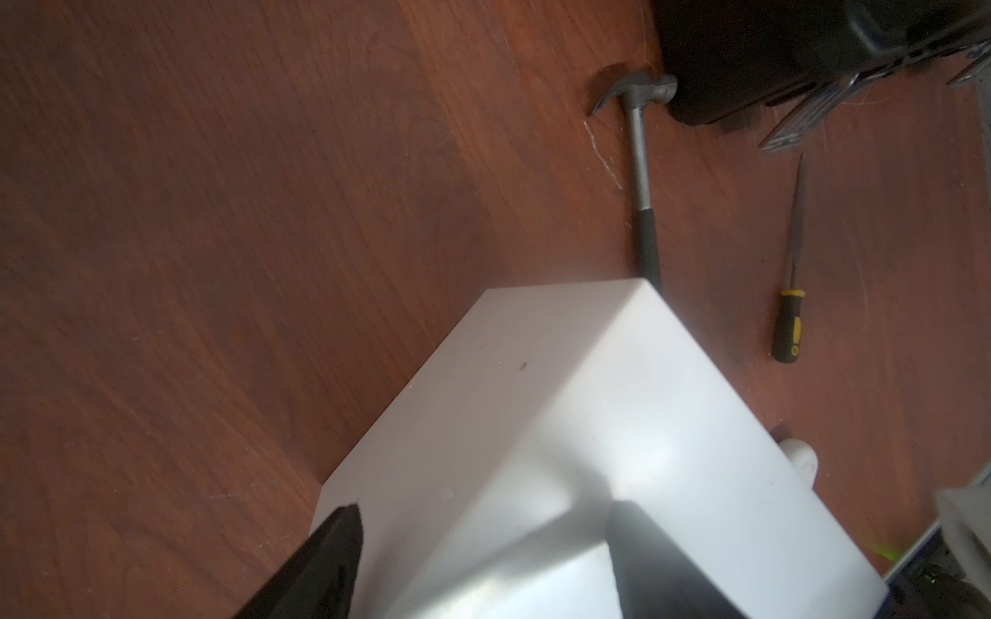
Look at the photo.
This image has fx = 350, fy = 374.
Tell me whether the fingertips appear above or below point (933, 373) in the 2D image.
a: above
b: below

b

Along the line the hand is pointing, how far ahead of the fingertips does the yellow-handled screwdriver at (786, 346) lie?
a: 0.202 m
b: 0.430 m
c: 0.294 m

a

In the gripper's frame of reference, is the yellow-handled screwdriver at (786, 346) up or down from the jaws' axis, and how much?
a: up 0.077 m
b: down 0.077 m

b

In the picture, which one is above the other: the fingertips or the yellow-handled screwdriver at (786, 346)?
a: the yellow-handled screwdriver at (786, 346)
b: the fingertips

a

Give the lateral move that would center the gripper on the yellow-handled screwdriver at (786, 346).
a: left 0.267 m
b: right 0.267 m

b

